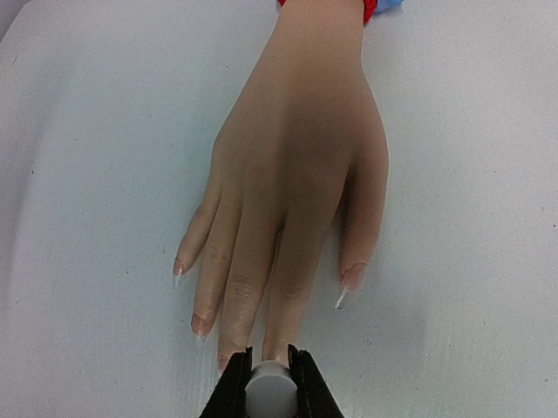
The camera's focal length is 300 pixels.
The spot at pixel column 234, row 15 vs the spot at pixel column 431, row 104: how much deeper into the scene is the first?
roughly 1.8 inches
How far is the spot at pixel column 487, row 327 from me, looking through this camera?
roughly 4.7 inches
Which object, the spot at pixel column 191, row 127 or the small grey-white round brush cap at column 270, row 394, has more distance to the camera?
the spot at pixel column 191, row 127
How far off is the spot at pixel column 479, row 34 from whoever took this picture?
roughly 6.0 inches
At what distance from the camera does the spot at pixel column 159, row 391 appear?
roughly 5.8 inches
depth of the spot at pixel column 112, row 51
roughly 8.8 inches
